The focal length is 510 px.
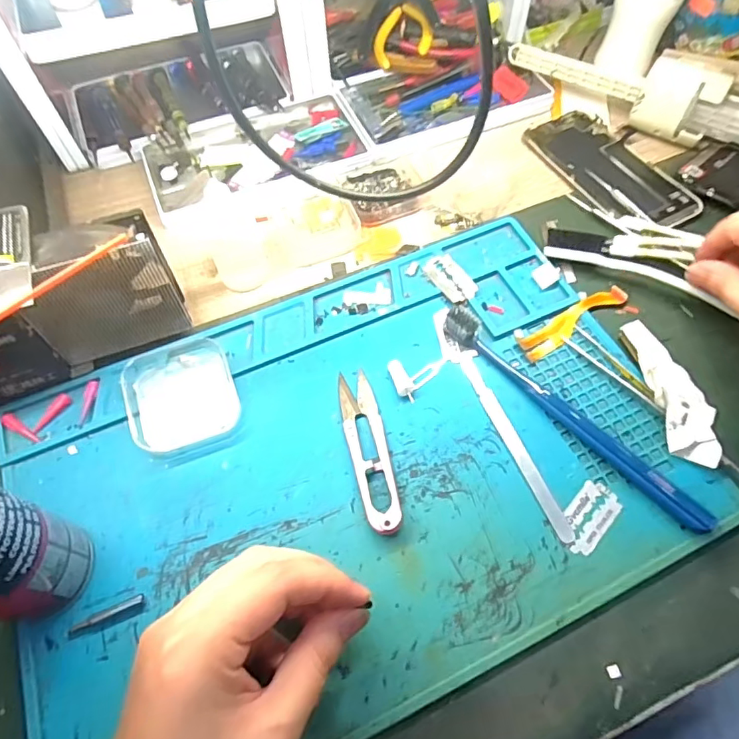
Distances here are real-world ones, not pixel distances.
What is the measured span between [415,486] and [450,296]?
134 millimetres

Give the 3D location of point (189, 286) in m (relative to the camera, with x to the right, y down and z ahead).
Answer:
(-0.131, -0.060, 0.368)

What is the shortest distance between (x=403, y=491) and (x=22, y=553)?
7.14 inches

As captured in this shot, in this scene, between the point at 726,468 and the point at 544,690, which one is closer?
the point at 544,690

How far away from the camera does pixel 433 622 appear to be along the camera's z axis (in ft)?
0.836

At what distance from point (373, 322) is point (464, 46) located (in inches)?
11.46

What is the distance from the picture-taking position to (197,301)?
0.363m

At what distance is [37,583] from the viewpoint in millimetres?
228

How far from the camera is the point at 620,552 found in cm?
27.0

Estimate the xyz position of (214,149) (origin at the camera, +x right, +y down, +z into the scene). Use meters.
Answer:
(-0.134, -0.191, 0.439)

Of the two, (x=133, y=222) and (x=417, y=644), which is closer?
(x=417, y=644)

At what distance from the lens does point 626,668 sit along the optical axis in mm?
245

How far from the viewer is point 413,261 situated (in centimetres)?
36.4

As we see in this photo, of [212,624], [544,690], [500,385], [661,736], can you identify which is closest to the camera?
[212,624]

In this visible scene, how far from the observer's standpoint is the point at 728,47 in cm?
44.7

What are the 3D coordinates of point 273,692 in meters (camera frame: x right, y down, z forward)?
(-0.038, 0.127, 0.200)

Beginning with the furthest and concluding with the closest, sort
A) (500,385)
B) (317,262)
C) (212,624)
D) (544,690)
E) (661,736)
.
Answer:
(661,736) > (317,262) > (500,385) > (544,690) > (212,624)

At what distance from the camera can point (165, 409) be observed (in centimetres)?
31.2

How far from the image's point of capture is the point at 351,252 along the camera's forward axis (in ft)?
1.254

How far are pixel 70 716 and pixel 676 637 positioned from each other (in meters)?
0.293

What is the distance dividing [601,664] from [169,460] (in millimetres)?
253

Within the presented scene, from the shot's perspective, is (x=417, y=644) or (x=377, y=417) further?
(x=377, y=417)

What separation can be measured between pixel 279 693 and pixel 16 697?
0.144 meters
